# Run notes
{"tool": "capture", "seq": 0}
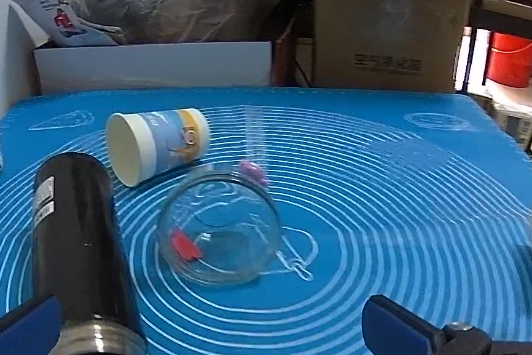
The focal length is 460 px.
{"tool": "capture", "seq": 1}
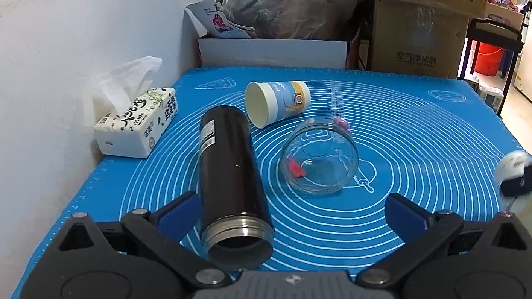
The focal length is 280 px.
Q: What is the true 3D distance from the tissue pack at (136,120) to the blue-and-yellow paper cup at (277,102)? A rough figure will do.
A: About 20 cm.
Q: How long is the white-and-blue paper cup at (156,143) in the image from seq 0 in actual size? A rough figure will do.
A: About 10 cm.
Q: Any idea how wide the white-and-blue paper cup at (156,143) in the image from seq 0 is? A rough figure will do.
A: About 6 cm.
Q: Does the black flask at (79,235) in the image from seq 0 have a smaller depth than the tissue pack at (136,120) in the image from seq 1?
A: Yes.
